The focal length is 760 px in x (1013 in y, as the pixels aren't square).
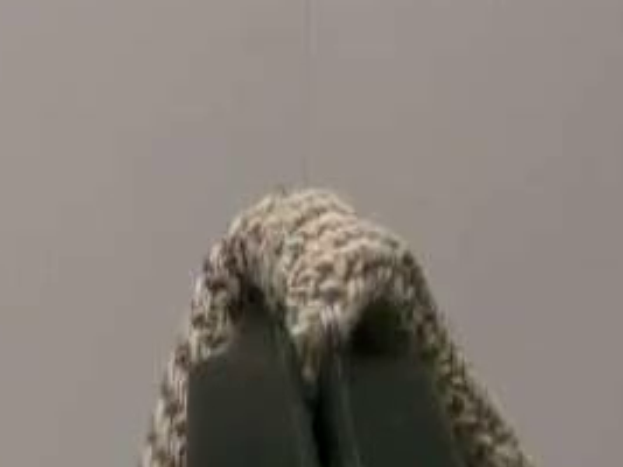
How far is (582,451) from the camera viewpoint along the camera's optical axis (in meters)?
0.738

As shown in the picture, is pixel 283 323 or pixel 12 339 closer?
pixel 283 323

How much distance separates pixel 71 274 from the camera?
25.65 inches

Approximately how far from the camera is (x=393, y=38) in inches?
28.12

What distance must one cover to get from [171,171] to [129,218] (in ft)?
0.160

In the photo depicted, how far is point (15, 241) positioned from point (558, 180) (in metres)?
0.499

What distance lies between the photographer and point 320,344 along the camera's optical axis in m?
0.125

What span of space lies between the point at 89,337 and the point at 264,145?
0.666ft

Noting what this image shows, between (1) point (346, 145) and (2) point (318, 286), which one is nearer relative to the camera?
(2) point (318, 286)

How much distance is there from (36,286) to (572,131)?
503mm

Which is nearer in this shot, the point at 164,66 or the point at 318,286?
the point at 318,286

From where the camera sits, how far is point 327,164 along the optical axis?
70.1 centimetres

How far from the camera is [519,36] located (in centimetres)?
73.5

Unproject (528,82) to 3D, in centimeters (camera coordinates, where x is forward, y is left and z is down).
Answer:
(73.7, -19.5, -10.0)

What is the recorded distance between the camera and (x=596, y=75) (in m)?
0.749

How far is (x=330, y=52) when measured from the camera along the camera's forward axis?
704mm

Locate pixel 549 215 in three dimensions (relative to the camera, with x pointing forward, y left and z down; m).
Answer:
(0.738, -0.217, -0.009)

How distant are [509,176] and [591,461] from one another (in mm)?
218

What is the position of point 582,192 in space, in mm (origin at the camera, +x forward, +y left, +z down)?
(745, -248, -25)

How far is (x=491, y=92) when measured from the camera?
73.0cm
